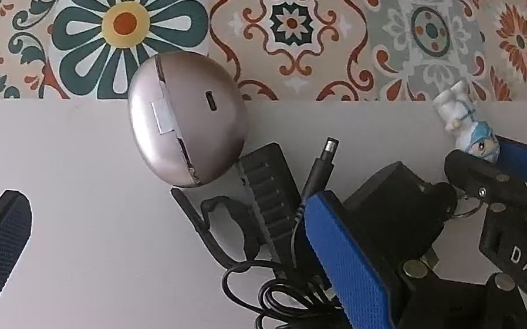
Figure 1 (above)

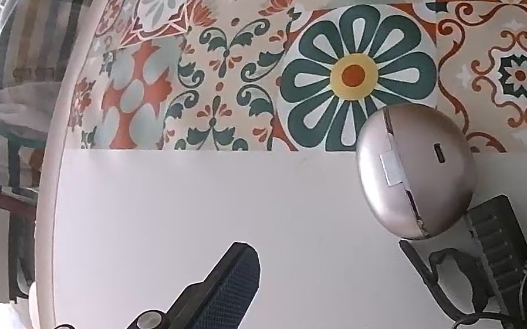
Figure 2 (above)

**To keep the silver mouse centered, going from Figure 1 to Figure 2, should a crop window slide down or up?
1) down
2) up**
1

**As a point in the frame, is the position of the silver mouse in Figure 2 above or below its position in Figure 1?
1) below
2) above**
1

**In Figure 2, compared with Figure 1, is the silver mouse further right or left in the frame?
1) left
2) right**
2

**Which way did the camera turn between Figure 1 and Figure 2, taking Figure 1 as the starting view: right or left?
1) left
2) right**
1

